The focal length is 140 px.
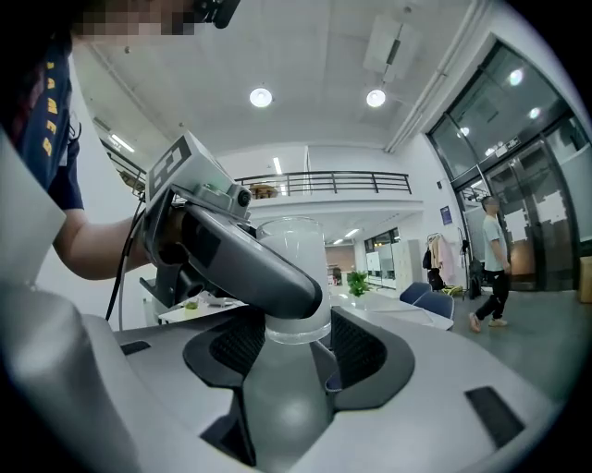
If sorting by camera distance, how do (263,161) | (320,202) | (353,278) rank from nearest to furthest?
1. (353,278)
2. (320,202)
3. (263,161)

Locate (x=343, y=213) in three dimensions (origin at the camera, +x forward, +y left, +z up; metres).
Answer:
(3.641, -1.267, 0.655)

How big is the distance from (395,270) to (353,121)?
18.523 feet

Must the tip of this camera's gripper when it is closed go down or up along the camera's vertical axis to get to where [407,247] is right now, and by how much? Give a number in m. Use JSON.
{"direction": "down", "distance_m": 0.237}

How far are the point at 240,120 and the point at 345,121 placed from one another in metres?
3.740

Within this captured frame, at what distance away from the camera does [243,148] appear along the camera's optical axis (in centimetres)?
400.0

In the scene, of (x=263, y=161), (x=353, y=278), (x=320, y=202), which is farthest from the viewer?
(x=263, y=161)

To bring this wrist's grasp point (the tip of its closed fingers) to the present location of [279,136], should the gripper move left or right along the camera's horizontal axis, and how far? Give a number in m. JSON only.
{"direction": "left", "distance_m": 0.554}

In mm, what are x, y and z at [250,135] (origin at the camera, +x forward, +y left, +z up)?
(3974, 1573, 3481)

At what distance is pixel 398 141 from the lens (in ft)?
11.862

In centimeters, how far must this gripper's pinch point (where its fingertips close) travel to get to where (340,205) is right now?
367.8

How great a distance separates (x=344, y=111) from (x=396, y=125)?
1960 mm

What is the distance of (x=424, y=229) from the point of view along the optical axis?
3451 mm

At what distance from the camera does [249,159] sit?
5382mm

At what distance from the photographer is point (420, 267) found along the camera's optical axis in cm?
354.2

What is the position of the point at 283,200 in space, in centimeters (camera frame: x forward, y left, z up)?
(343.6, 33.3, 95.9)

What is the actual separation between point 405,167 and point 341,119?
2.842 m

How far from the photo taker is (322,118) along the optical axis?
3.965 metres

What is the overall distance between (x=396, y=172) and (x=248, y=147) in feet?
16.829

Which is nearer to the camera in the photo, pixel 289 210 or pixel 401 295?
pixel 401 295

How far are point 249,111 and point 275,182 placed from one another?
9.717 feet

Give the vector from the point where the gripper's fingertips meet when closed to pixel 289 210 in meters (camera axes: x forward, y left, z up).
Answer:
(3.373, 0.187, 0.758)

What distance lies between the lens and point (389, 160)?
4.124 m

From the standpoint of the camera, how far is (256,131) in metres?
3.962

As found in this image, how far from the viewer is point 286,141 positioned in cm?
403.6

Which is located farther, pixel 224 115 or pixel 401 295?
pixel 224 115
